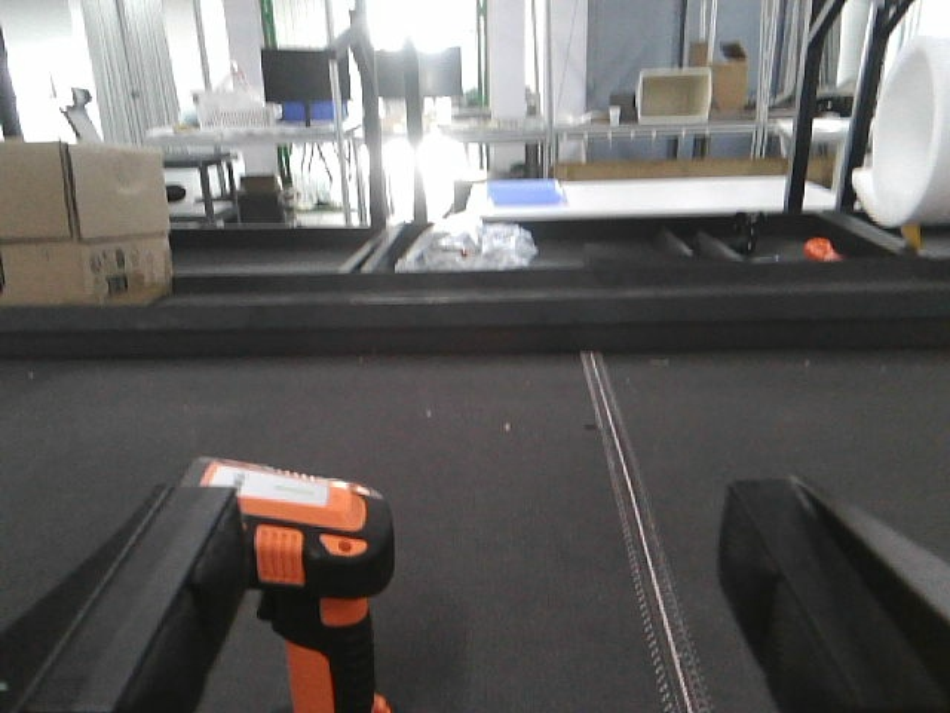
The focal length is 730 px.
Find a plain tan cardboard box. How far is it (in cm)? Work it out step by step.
Position in the image: (64, 192)
Opposite edges: (84, 144), (84, 239)
Span in pixels = 239 - 144 = 95 px
True span ≈ 12.9 cm
Depth = focal length × true span / span in pixels = 730 × 12.9 / 95 = 99.1 cm
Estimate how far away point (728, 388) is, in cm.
85.4
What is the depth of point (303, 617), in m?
0.363
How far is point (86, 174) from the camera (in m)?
1.010
